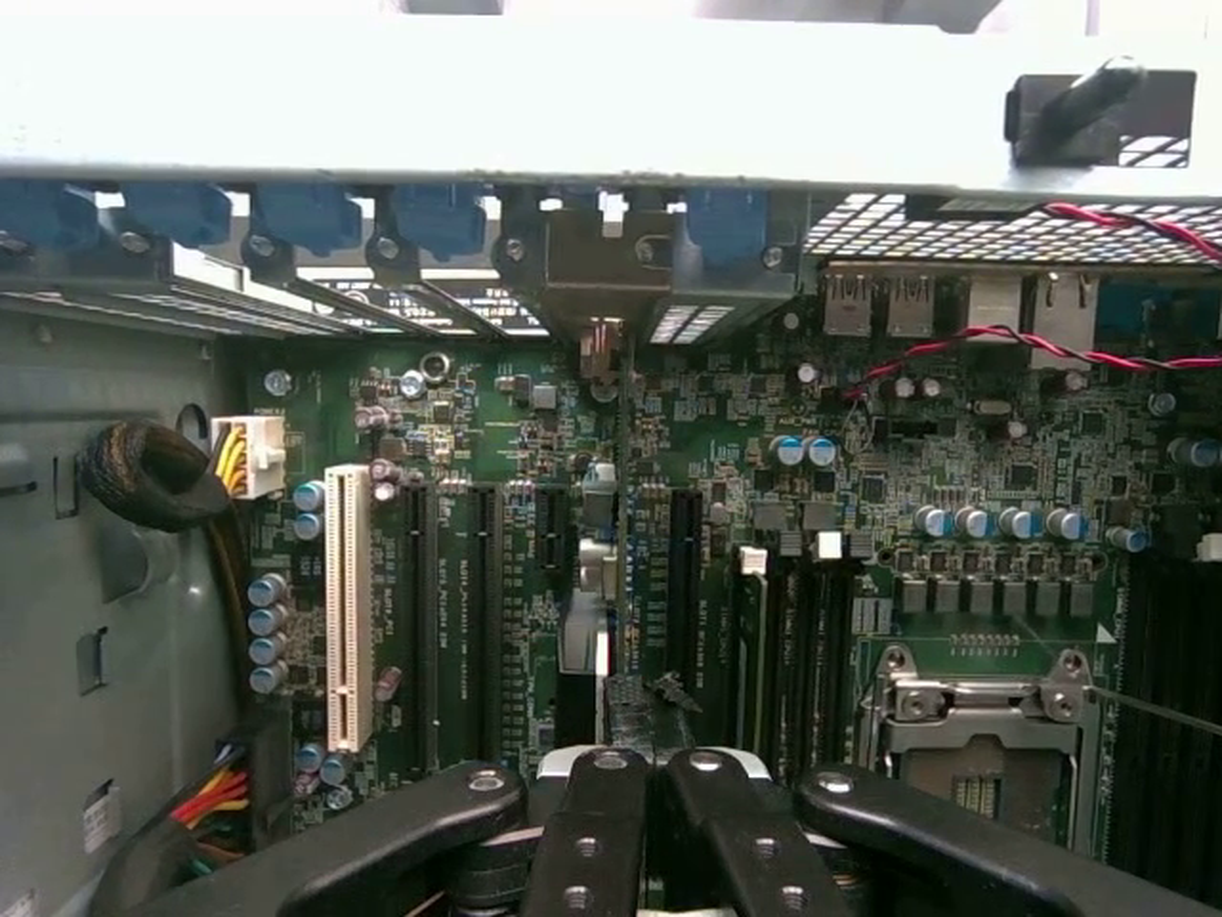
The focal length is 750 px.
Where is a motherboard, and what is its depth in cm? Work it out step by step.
Position in the image: (837, 562)
Opposite edges: (252, 542), (1126, 569)
Apparent size = sqrt((1126 - 252)**2 + (569 - 542)**2) = 874 px
Real size ~ 27.3 cm
Distance = focal length * real size / apparent size = 750 * 27.3 / 874 = 23.4 cm
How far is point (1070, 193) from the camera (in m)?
0.079
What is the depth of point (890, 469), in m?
0.231
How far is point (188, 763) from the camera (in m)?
0.215
